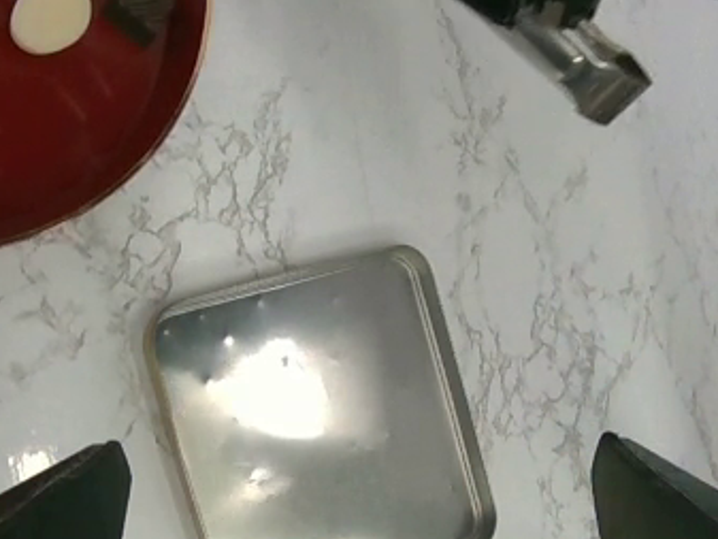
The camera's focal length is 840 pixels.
<question>What's the camera's distance to the spot at pixel (x=1, y=303)? Tell me briefly.</question>
<answer>Depth: 34.8 centimetres.</answer>
<question>Which is further off, the spot at pixel (x=45, y=309) or the spot at pixel (x=431, y=514)? Tell me briefly.</question>
<answer>The spot at pixel (x=431, y=514) is deeper.</answer>
<question>How far is the spot at pixel (x=84, y=92) from where the picture was taken? Tell me briefly.</question>
<answer>Depth: 38.4 centimetres.</answer>
